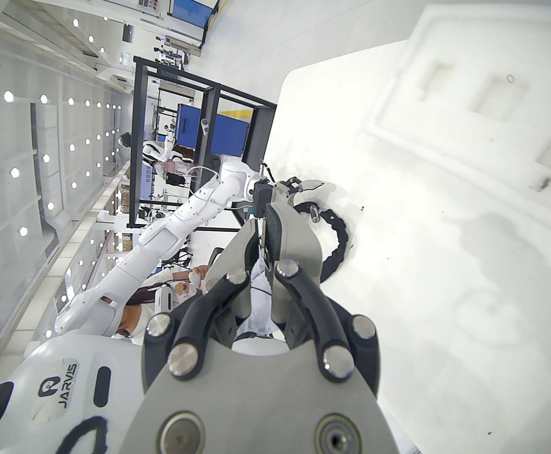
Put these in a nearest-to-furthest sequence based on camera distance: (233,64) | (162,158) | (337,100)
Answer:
(337,100) < (162,158) < (233,64)

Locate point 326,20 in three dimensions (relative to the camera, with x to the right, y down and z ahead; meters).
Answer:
(0.379, -1.337, 1.295)

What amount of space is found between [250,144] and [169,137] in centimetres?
154.6

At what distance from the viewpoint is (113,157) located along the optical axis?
578.7 cm

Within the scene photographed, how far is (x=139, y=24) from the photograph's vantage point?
410.9 cm

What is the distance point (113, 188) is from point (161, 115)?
3.045 m

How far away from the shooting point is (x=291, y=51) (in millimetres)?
1625

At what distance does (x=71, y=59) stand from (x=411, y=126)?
6.992 m

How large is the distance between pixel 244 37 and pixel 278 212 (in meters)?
3.399

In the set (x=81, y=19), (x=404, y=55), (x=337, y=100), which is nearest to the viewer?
(x=404, y=55)

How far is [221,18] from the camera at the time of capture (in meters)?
3.665

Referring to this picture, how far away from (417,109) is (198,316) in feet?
1.269

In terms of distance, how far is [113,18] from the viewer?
3.842 m

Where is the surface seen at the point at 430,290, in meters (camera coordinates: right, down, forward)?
(0.241, 0.109, 0.296)

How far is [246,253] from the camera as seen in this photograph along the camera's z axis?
0.103 meters

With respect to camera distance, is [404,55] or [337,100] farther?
[337,100]

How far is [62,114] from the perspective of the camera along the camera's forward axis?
14.167ft

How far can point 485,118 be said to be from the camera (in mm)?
224

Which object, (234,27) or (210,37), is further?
(210,37)

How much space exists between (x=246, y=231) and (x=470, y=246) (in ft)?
1.039

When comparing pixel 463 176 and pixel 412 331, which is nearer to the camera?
pixel 463 176

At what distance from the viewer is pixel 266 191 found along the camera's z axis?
41.2cm

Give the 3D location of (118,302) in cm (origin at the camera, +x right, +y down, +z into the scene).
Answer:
(-39.8, 21.8, 51.8)
